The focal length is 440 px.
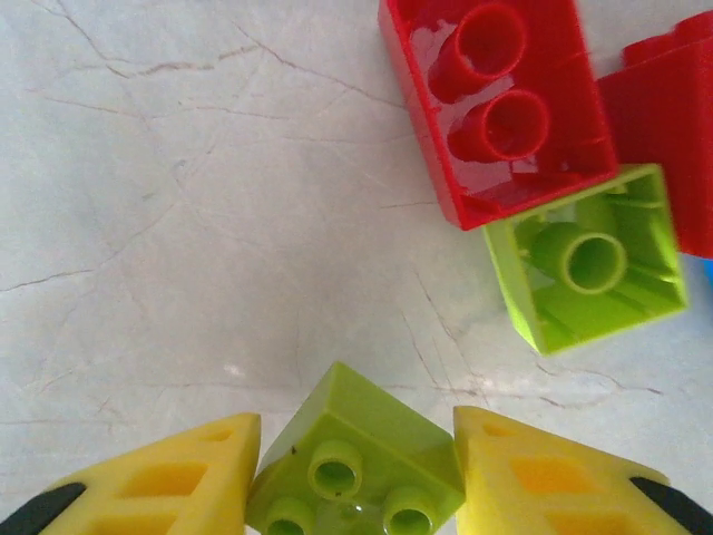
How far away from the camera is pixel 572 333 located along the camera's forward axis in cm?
9.4

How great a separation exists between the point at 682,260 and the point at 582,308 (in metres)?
0.037

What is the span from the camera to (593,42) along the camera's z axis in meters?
0.100

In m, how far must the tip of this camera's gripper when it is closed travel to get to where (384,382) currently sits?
0.028

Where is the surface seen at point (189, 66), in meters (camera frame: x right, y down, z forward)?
(-0.038, -0.048, 0.102)

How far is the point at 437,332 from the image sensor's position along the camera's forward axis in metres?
0.115

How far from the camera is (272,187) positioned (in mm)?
108

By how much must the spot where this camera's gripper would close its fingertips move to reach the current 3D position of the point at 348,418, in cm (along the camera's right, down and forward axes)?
(-0.1, -0.9, -1.5)

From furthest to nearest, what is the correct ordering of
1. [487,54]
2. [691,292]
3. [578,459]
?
[691,292] > [487,54] > [578,459]

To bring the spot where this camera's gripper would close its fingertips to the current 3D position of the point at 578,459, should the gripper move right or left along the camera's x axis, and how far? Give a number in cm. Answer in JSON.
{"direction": "right", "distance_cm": 3.5}

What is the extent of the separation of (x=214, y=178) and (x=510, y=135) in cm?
6.9

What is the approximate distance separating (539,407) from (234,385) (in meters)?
0.084

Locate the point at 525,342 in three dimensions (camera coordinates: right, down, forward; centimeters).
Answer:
(4.7, 2.0, 11.6)

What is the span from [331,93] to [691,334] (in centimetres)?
11.2

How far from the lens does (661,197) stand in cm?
8.3

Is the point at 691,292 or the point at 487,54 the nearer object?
the point at 487,54

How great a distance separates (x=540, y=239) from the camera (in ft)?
0.328

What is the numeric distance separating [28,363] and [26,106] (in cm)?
6.8

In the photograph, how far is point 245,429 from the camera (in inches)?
3.13

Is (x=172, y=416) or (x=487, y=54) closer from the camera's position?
(x=487, y=54)

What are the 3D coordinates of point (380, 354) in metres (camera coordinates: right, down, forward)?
(0.008, 0.023, 0.117)

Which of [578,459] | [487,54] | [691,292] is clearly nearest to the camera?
[578,459]

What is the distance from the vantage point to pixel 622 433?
12.1 cm

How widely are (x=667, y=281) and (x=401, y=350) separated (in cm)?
6.2

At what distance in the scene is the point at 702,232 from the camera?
0.080m

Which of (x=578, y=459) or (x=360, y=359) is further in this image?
(x=360, y=359)

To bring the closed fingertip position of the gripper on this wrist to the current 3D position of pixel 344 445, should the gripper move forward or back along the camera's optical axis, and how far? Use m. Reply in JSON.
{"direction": "back", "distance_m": 0.017}
